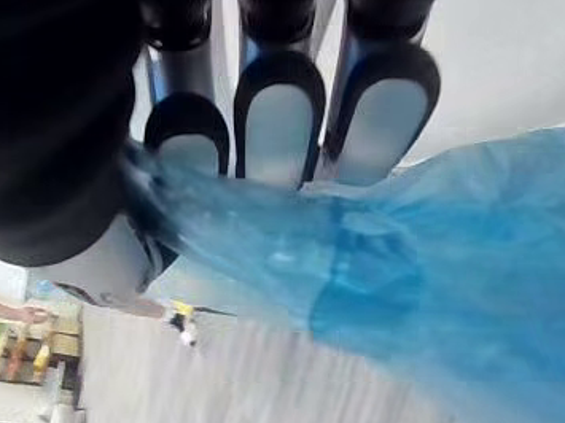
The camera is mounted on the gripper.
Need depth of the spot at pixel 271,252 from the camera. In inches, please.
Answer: 4.3 inches.
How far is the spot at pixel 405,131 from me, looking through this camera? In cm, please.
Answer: 11.5 centimeters.
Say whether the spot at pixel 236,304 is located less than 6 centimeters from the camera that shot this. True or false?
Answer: False.
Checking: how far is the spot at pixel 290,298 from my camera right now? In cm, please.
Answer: 11.3 centimeters.
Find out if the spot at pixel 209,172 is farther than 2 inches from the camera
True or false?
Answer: True.
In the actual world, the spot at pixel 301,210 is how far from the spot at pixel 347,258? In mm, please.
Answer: 16 millimeters.
